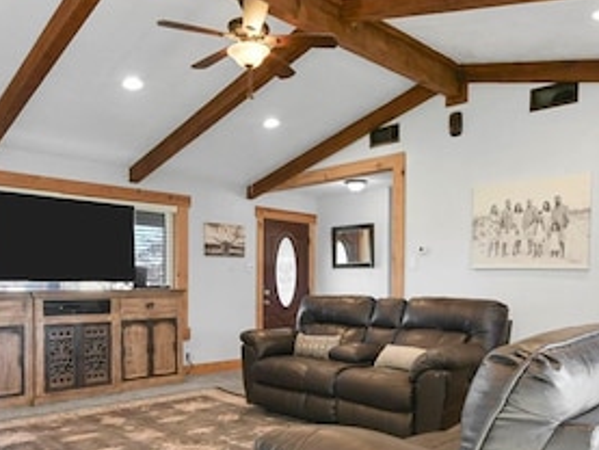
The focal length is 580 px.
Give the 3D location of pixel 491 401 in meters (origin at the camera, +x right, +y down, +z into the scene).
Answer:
(0.41, 0.38, 1.18)

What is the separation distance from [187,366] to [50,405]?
1820 mm

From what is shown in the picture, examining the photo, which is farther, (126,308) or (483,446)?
(126,308)

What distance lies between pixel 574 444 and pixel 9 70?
462 cm

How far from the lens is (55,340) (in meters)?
5.26

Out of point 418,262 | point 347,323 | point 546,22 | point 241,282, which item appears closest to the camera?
point 546,22

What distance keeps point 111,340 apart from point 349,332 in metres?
2.38

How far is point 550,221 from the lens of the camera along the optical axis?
4.82 m

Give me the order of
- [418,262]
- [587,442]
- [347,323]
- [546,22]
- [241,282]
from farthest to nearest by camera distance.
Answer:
[241,282] → [418,262] → [347,323] → [546,22] → [587,442]

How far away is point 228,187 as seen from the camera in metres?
7.45

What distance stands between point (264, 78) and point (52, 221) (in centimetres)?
251

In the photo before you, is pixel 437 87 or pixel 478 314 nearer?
pixel 478 314

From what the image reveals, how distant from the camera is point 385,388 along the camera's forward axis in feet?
12.1

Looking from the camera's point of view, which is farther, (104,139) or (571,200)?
(104,139)

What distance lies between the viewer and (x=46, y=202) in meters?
5.72

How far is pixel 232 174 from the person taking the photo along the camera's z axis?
7.18m

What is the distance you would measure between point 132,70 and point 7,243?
2.03 m

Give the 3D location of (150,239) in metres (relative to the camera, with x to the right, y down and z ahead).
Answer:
(-1.69, 0.20, 6.77)

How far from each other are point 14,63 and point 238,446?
3177 millimetres

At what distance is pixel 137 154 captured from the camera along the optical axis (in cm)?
629

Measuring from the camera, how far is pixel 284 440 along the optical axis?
5.09ft

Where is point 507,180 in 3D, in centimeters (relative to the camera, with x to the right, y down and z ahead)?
(185, -37, 517)

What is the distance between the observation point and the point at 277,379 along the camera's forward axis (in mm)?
4403
